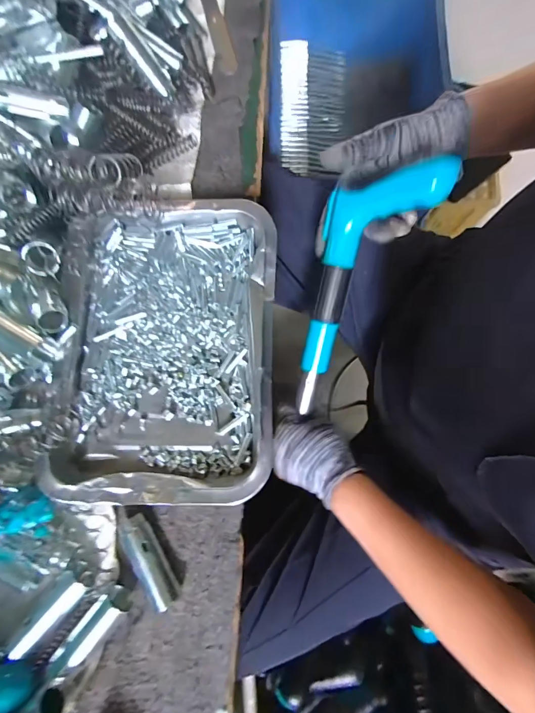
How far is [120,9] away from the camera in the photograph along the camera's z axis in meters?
0.338

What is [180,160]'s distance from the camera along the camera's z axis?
36.2cm

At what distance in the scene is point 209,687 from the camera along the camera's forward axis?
0.883 ft

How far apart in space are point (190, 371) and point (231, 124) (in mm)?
264

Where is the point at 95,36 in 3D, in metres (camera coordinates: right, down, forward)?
(-0.172, -0.319, 0.355)

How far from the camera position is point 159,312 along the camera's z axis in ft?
1.063

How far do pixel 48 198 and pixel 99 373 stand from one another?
159 millimetres

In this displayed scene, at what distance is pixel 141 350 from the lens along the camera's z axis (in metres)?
0.321

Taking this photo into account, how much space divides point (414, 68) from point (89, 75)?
0.684 m

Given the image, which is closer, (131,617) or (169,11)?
(131,617)

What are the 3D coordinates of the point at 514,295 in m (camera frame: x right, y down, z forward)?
(0.156, -0.039, 0.226)

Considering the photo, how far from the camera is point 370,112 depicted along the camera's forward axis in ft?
2.455

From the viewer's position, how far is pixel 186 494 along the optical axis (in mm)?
266

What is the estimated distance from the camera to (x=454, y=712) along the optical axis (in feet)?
1.530

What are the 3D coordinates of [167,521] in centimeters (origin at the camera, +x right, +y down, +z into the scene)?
(-8.1, 13.4, 29.0)

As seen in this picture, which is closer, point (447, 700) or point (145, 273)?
point (145, 273)

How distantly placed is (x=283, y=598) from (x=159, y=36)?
59.5 cm

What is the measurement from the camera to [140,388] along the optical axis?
314 mm

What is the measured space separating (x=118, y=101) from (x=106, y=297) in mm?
198

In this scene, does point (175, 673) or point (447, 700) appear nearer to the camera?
point (175, 673)

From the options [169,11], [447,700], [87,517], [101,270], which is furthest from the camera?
[447,700]

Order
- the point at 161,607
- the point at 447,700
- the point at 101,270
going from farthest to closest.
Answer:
the point at 447,700 > the point at 101,270 > the point at 161,607

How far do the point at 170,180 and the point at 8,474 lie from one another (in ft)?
0.986
